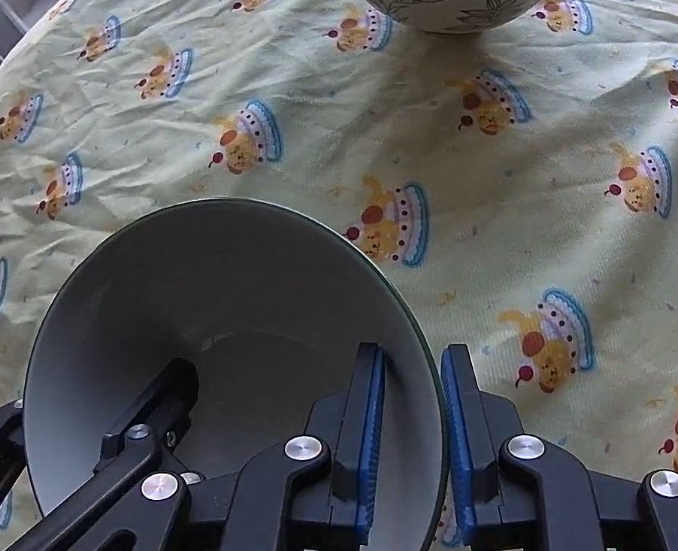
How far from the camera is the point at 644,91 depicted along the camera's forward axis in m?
0.186

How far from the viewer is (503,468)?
0.074 metres

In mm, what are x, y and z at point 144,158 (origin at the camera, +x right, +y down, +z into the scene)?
(-103, -58, 221)

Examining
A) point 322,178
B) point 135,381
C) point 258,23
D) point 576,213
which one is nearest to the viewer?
point 135,381

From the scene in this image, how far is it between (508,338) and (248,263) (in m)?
0.097

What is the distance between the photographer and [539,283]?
169 millimetres

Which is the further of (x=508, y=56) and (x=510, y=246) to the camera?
(x=508, y=56)

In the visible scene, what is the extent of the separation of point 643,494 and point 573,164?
0.158 m

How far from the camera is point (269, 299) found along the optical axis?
14.7cm

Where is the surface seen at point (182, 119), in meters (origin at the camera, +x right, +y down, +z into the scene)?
(-0.084, -0.079, 0.224)

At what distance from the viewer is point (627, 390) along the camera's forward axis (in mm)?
153

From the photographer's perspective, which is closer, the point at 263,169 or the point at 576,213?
the point at 576,213

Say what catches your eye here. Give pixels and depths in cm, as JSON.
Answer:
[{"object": "pale yellow cartoon-printed tablecloth", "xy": [600, 149], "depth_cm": 18.2}]

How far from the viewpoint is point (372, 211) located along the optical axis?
19.2cm

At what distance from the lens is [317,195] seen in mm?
200

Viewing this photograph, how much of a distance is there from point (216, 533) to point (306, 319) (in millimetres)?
82

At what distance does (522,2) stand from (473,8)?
0.078ft

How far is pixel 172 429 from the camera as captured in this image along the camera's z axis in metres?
0.134
